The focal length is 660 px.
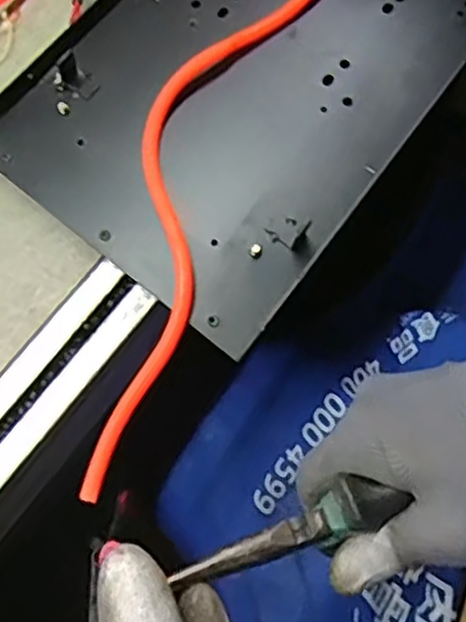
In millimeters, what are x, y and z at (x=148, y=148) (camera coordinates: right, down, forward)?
(-48, -91, 364)

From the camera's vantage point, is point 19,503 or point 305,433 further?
point 305,433

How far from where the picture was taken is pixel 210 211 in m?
0.36

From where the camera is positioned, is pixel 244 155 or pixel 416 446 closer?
pixel 416 446

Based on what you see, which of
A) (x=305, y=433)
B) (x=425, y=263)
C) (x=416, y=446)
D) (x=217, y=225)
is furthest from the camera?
(x=425, y=263)

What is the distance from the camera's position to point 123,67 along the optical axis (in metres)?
0.38

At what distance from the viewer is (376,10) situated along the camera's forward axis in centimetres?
38.4

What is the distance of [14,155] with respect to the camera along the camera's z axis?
1.212 ft

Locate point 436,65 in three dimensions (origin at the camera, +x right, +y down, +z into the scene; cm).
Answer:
(12.2, -14.6, 37.5)

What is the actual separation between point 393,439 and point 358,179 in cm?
14.6

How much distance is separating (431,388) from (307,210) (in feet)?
0.39

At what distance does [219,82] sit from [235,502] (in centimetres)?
28.0

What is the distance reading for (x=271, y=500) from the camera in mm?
470

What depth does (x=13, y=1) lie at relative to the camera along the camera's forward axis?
41.0 cm

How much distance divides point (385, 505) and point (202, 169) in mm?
192

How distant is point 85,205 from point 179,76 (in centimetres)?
9.1

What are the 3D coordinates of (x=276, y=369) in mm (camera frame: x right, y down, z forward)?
(31, 39, 491)

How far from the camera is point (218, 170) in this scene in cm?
36.5

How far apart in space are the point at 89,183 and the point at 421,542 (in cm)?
23.9

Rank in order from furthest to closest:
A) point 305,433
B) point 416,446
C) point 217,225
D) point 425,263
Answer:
point 425,263, point 305,433, point 217,225, point 416,446

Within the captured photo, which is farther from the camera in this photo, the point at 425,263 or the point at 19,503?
the point at 425,263

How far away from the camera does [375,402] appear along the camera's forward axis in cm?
29.4

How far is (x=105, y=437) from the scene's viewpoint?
353 millimetres
